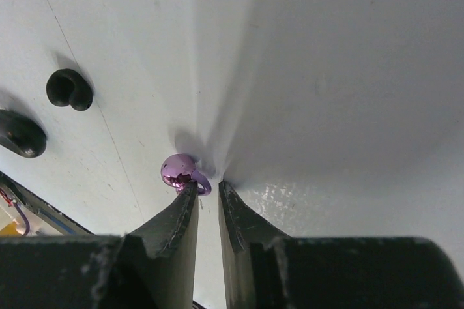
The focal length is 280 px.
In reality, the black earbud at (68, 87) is 2.5 cm wide.
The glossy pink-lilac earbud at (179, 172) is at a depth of 14.7 cm.
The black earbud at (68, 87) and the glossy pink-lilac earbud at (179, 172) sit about 7.9 cm from each other.
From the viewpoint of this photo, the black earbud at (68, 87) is 15.5 cm away.
